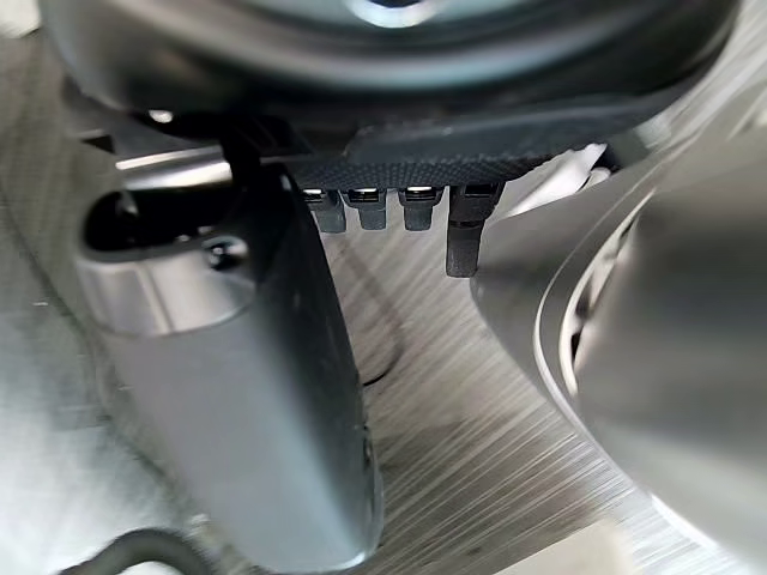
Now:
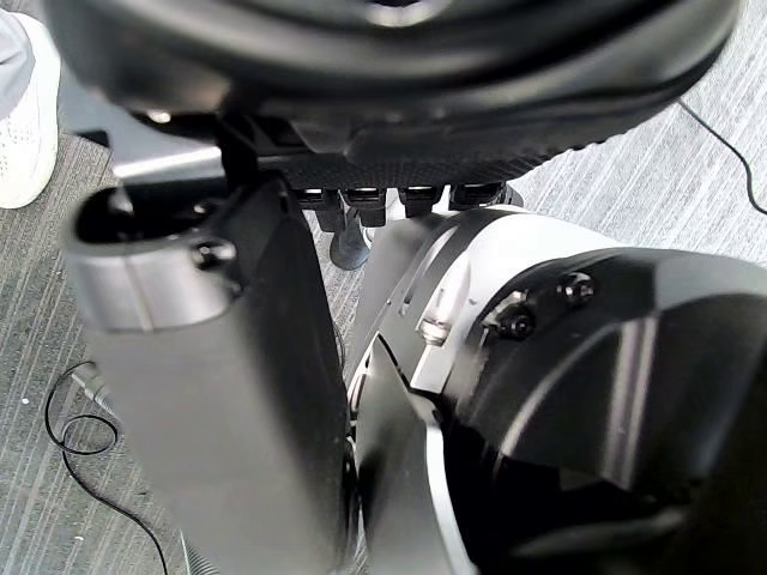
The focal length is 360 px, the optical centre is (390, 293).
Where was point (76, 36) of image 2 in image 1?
on the gripper
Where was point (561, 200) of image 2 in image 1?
hidden
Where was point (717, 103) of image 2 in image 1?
out of view
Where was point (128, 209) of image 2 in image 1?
on the gripper
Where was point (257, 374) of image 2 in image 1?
moved
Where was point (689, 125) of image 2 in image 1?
out of view
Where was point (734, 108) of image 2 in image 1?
out of view
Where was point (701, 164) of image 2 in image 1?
out of view
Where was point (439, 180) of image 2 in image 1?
on the gripper
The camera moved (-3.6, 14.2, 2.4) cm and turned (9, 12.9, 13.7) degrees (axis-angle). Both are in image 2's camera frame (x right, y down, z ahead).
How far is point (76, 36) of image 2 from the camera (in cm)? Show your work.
Match in image 1: it moves with the camera, so can't triangulate
Estimated depth ≈ 3.8 cm
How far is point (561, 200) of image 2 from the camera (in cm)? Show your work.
Match in image 1: hidden, so can't triangulate
Estimated depth ≈ 62.9 cm
